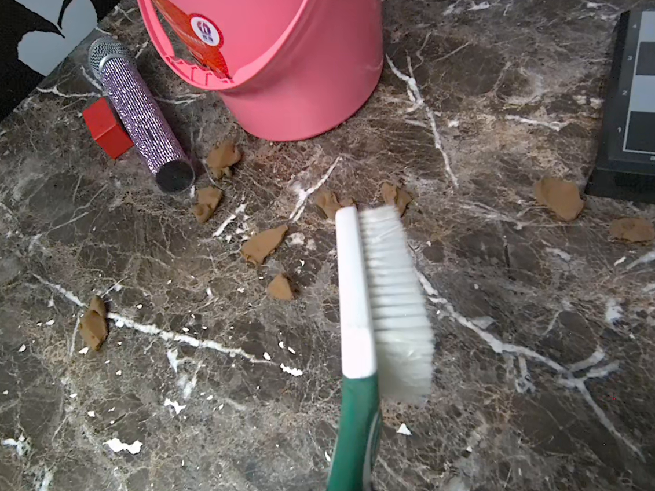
Comparing point <388, 342> and point <142, 31>, the more distant object is point <142, 31>.
Comparing point <164, 79> and point <594, 335>, the more distant object is point <164, 79>.
Comparing point <301, 261> and point <573, 248>, the more distant object is point <301, 261>.
Relative to the camera, point <242, 462> sits at a depth of 24.7 cm.
